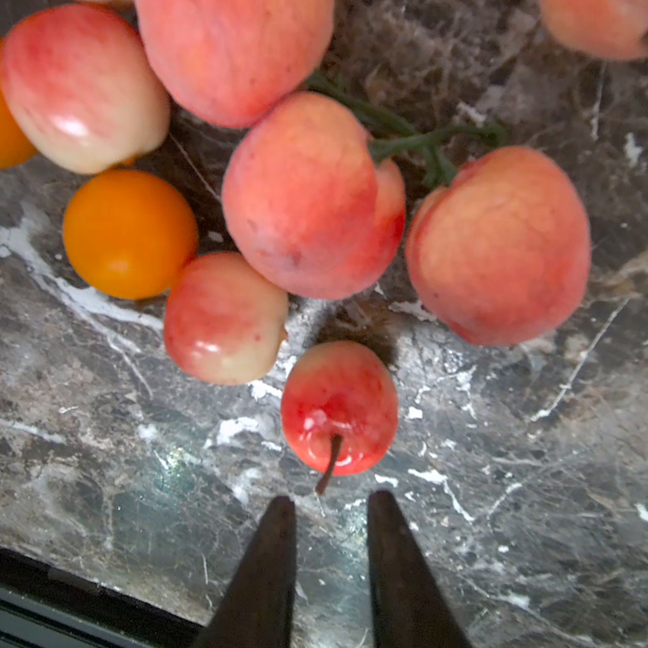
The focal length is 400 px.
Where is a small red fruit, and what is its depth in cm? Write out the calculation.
Position in the image: (339, 397)
Endpoints: (285, 436), (393, 382)
Span in pixels = sqrt((393 - 285)**2 + (436 - 382)**2) = 121 px
Real span ~ 3.3 cm
Distance = focal length * real span / span in pixels = 400 * 3.3 / 121 = 10.9 cm
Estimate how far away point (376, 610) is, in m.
0.075
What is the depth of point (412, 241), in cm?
8.8
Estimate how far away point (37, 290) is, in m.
0.146
